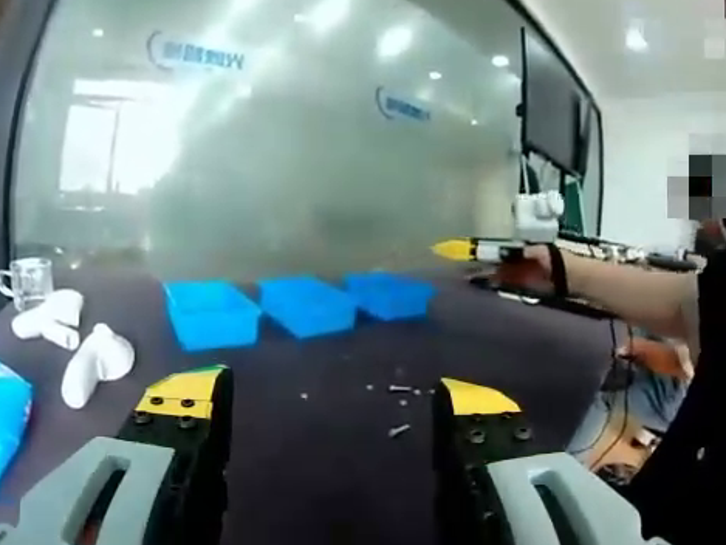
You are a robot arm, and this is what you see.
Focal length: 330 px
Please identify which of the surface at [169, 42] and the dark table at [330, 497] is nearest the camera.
the dark table at [330, 497]
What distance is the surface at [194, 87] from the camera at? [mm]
563 mm
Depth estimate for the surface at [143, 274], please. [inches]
23.7 in
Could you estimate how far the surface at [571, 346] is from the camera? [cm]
50.1 cm
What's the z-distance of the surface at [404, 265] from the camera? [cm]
107.5 cm
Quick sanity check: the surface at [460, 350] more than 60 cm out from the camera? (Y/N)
N
